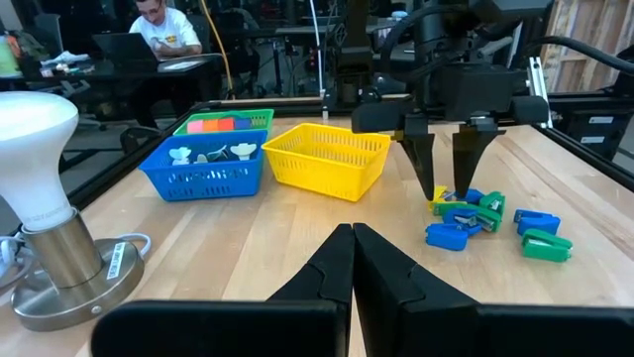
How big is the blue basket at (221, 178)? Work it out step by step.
True size: about 14.7 cm
Edges: (143, 170), (262, 161)
Size in pixels = sqrt((262 - 143)^2 + (170 - 161)^2) = 119 px
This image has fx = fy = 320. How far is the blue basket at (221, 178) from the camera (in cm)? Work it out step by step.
Distance = focal length * true size / size in pixels = 320 * 14.7 / 119 = 39.5 cm
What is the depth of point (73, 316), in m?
0.255
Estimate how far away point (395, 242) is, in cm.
33.0
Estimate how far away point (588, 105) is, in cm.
65.8
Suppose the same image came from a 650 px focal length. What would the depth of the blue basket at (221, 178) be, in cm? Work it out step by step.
Distance = focal length * true size / size in pixels = 650 * 14.7 / 119 = 80.3 cm
